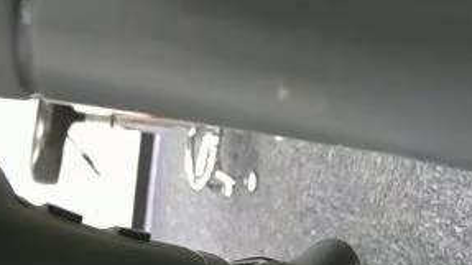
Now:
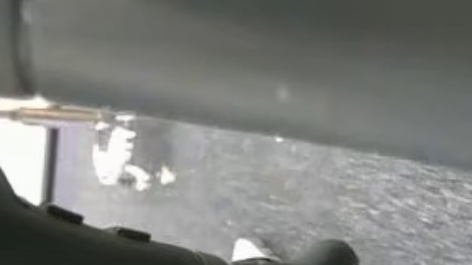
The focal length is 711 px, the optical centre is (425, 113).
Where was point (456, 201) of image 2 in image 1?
out of view
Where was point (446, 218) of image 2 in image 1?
out of view
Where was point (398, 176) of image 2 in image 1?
out of view
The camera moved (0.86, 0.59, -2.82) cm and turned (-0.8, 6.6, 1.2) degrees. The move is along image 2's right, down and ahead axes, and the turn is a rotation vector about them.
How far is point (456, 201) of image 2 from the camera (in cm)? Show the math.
Same point in image 1: out of view, so can't triangulate
Depth: about 87.0 cm
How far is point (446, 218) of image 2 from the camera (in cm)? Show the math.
Same point in image 1: out of view, so can't triangulate
Depth: about 88.4 cm
